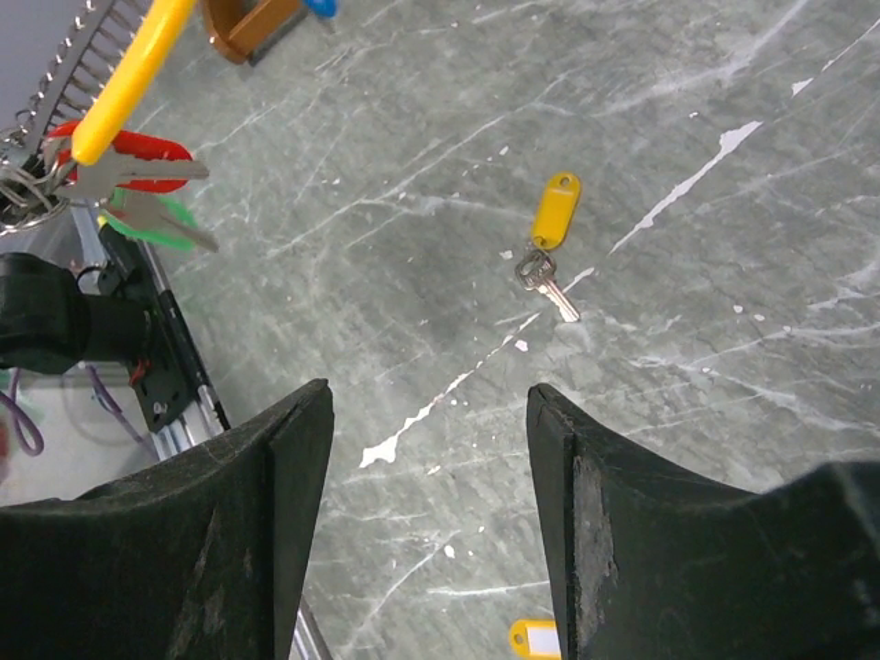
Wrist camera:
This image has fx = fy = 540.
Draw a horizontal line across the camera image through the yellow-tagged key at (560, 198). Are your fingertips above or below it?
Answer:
below
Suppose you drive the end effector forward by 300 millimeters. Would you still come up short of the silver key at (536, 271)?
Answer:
nope
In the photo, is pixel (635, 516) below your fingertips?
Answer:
yep
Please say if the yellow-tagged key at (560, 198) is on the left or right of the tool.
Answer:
right
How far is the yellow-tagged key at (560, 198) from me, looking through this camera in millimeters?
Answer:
332 millimeters
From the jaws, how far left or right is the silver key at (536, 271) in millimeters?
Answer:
56 millimeters to the right
